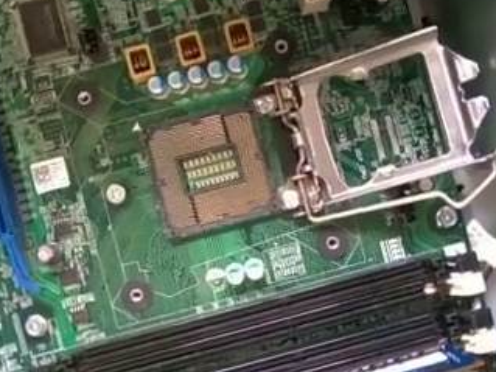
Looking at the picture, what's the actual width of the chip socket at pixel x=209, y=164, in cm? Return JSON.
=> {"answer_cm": 4.0}
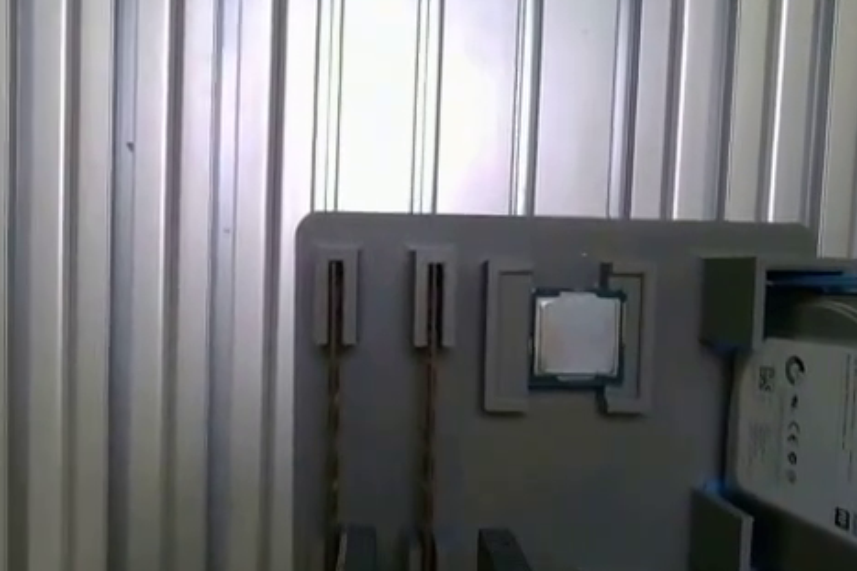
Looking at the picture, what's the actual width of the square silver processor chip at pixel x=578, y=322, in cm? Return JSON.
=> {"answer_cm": 3.3}
